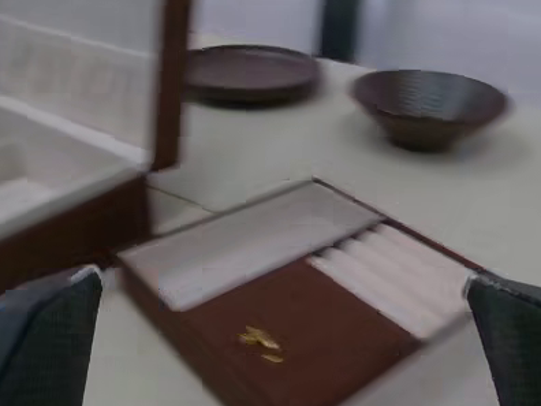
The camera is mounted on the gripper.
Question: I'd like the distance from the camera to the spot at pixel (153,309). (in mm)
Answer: 270 mm

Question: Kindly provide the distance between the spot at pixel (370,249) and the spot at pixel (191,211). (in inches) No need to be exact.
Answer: 5 in

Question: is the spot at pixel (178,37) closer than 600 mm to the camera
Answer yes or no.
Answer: yes

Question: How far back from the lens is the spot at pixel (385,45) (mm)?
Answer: 860 mm

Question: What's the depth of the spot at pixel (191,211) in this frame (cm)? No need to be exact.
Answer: 38 cm

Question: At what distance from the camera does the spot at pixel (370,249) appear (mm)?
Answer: 313 mm

